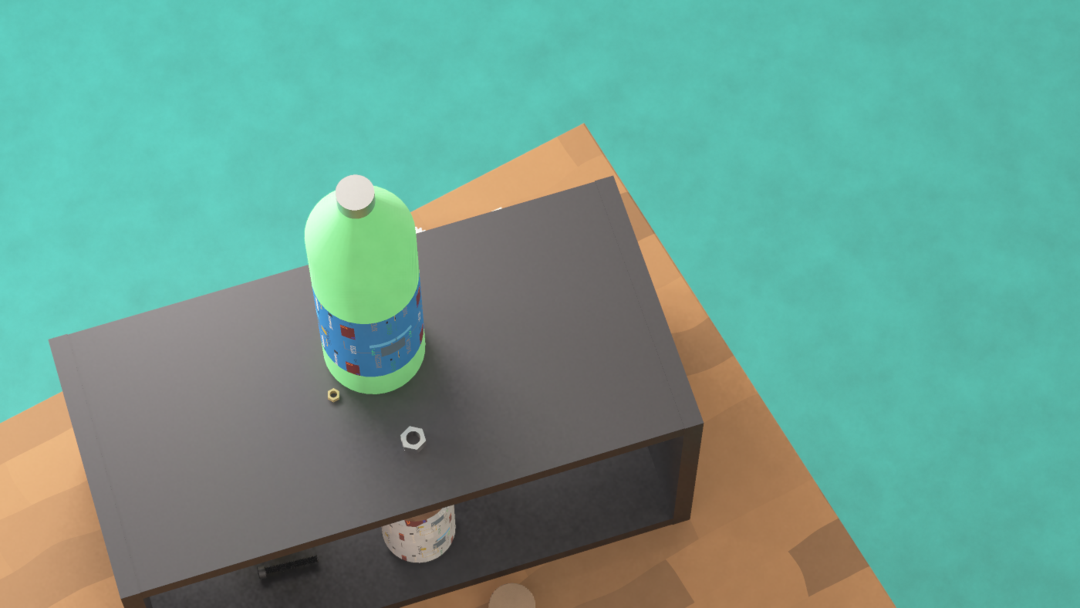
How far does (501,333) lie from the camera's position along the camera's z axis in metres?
2.65

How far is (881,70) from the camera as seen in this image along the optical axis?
12.507 ft

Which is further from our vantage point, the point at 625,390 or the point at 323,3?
the point at 323,3

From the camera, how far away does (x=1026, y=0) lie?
3851mm

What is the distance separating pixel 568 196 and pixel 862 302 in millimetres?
1056

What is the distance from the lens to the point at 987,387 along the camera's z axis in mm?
3647

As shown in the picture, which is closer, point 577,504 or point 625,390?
point 625,390

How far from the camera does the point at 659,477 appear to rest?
111.92 inches

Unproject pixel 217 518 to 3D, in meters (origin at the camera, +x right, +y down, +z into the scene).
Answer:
(-0.271, 0.180, 2.584)

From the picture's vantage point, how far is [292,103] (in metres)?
3.79

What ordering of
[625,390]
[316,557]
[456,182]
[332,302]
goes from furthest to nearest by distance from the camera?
1. [456,182]
2. [316,557]
3. [625,390]
4. [332,302]

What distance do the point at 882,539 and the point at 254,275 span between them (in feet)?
2.67

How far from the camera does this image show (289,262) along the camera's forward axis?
370.9 centimetres

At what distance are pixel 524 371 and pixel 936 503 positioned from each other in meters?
1.08

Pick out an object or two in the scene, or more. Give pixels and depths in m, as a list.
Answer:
- nut (413,447): 2.599 m

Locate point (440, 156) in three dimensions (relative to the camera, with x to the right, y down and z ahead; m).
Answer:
(-0.122, -0.181, 3.765)

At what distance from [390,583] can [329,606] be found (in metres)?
0.06

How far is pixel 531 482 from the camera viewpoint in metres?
2.85
